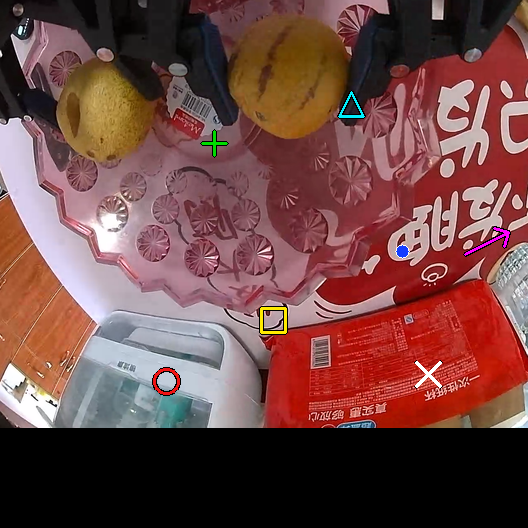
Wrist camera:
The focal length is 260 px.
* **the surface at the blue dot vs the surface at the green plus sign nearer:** surface at the green plus sign
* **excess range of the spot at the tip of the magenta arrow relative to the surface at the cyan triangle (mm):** 99
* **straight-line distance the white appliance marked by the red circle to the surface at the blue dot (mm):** 287
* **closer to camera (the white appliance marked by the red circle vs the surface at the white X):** surface at the white X
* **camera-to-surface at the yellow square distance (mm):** 298
